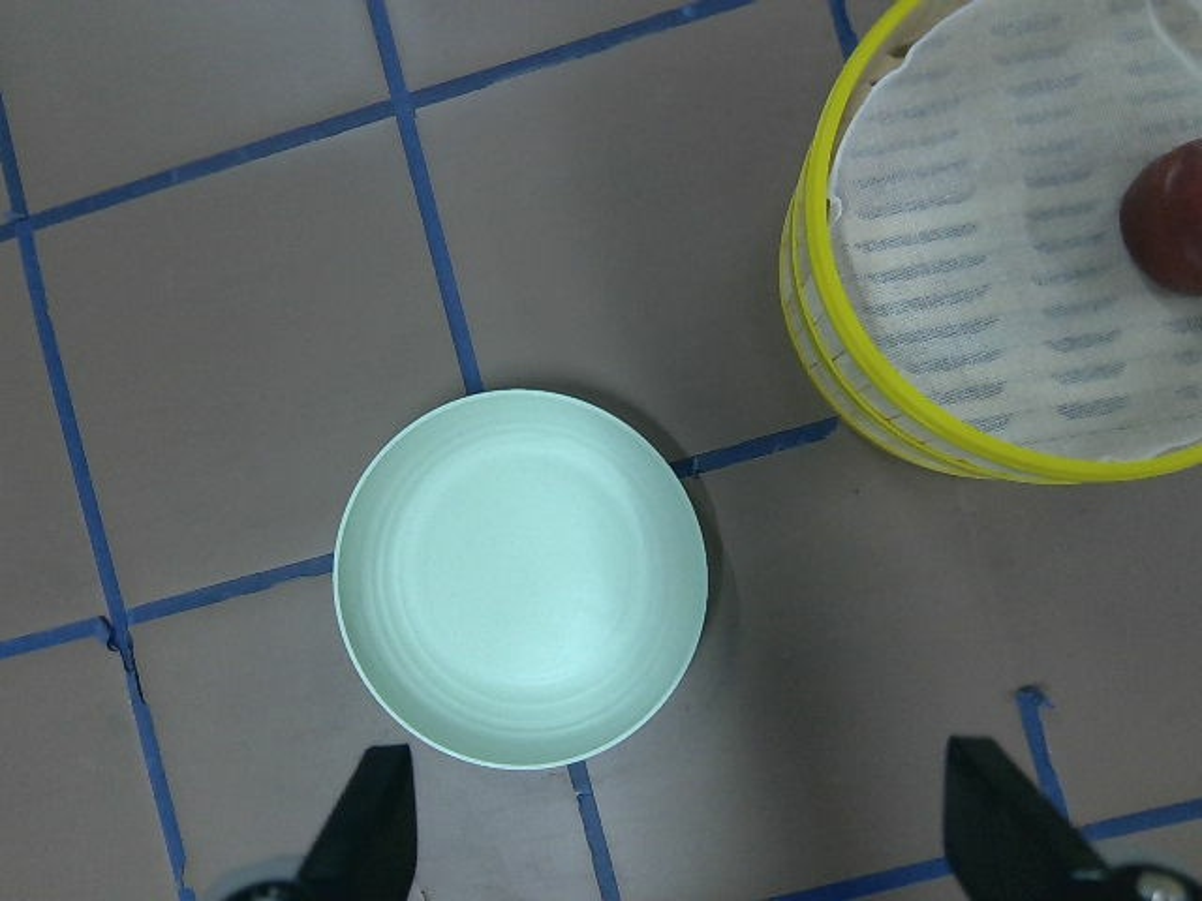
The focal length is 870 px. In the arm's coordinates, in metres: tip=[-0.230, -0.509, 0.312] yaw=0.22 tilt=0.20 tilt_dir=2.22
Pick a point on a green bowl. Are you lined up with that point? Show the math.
Green bowl: pixel (519, 554)
Spot straight below the gripper: (684, 600)
Offset right in the image ≈ -0.091 m
Offset up in the image ≈ 0.025 m
Image right, in the arm's axes = (cos(yaw), sin(yaw)) = (cos(0.22), sin(0.22)) = (0.976, 0.218)
Image up, in the arm's axes = (-sin(yaw), cos(yaw)) = (-0.218, 0.976)
Move = offset right × image right + offset up × image up = -0.091 × (0.976, 0.218) + 0.025 × (-0.218, 0.976) = (-0.094, 0.005) m
Target = tip + move = (-0.230, -0.509) + (-0.094, 0.005) = (-0.324, -0.504) m
Length of the move = √((-0.094)² + 0.005²) = 0.094 m
Lined up (within 0.02 m)? 0.094 ≥ 0.02, so no
